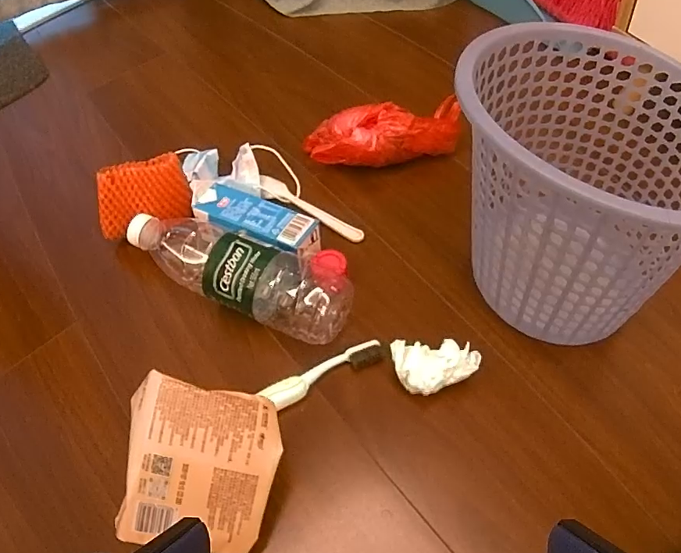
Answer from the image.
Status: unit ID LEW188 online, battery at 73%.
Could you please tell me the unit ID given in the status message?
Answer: The unit ID is LEW188.
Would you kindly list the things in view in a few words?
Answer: Basket, red bag, bottle, blue carton, toothbrush, crumpled tissue, brown package, orange foam net
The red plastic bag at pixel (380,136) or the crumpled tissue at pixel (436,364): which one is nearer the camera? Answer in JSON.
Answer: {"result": "crumpled tissue"}
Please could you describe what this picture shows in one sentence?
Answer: Various pieces of litter lie scattered on a dark wooden floor beside a pale purple perforated basket.
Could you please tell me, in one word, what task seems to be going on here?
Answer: Cleaning
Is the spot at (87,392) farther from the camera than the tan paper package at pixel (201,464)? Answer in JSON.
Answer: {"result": true}
